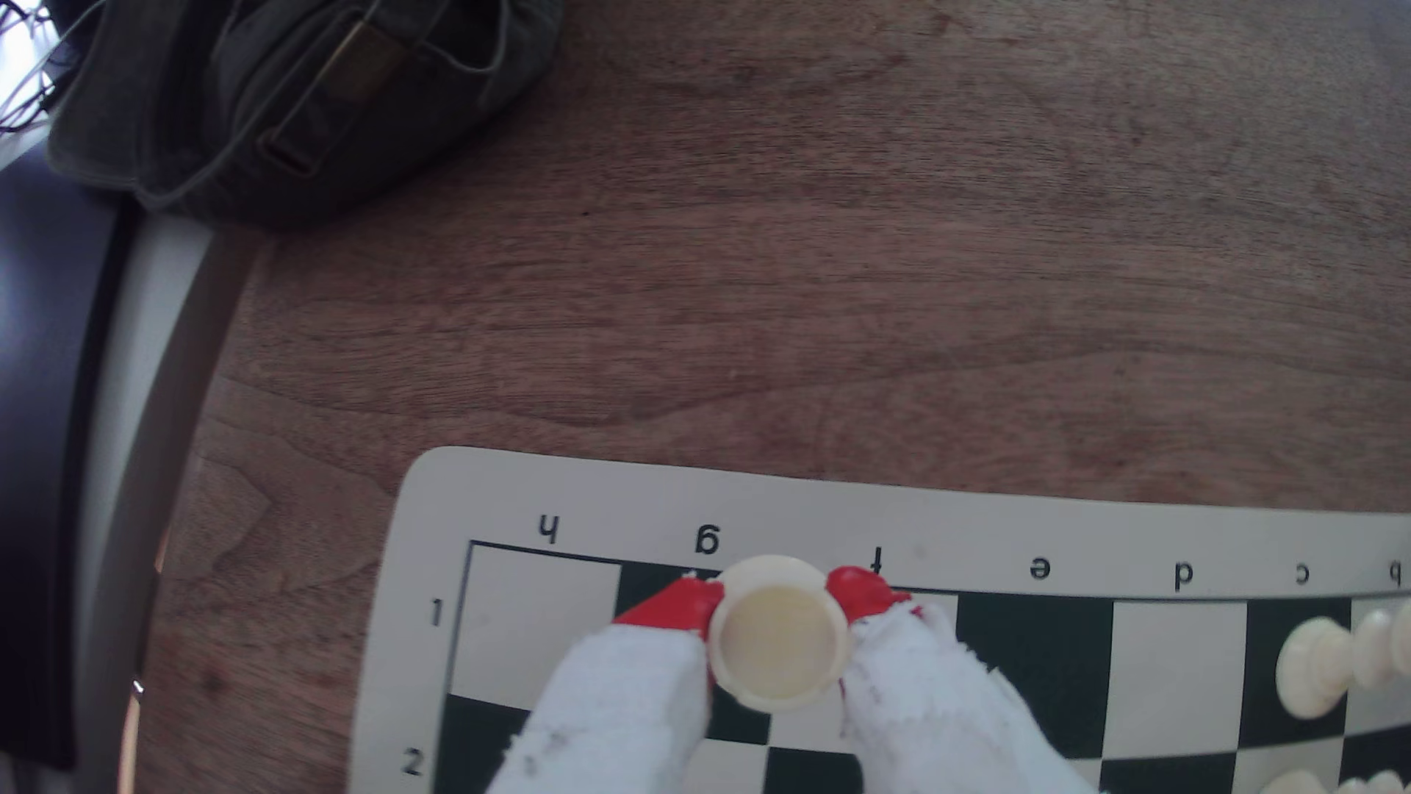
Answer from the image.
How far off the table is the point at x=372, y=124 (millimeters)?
38 mm.

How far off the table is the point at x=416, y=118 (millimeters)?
32 mm.

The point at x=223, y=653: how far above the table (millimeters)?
0 mm.

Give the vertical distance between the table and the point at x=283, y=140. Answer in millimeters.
47 mm.

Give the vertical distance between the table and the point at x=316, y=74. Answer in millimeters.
59 mm.

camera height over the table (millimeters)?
198 mm.

